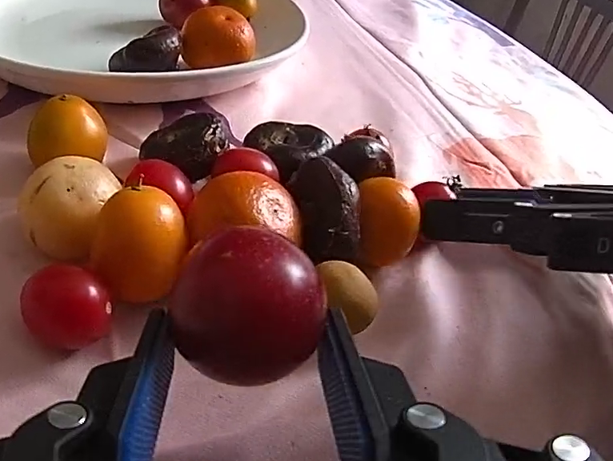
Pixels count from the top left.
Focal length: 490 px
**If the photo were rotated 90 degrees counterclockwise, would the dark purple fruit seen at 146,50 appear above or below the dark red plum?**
below

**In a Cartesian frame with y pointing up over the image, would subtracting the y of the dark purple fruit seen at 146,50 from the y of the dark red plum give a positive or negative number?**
negative

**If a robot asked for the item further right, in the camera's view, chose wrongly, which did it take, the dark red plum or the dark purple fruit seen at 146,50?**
the dark purple fruit

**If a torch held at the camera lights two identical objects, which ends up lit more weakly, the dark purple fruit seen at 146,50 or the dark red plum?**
the dark purple fruit

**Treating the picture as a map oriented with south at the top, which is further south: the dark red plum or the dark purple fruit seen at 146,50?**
the dark purple fruit

